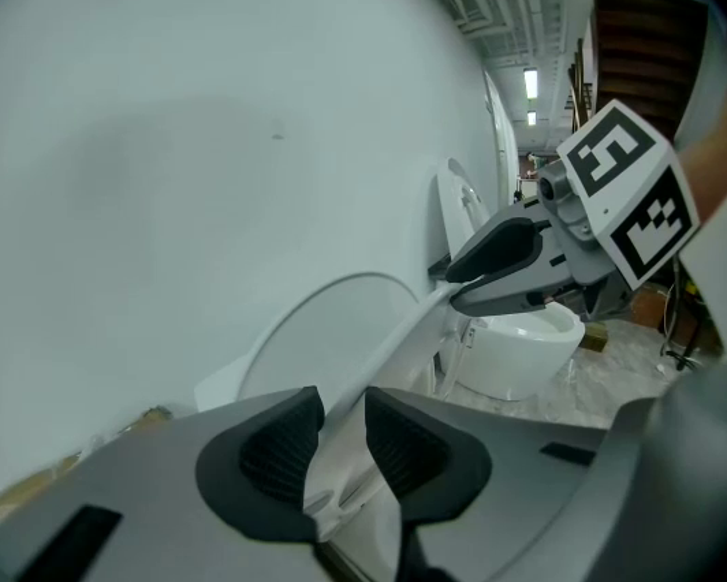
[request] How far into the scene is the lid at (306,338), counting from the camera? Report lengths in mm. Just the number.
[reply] 198
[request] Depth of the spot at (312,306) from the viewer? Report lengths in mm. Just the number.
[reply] 199
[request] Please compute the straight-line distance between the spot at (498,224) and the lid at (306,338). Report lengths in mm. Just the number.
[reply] 219
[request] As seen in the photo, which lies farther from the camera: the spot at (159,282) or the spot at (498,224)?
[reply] spot at (159,282)
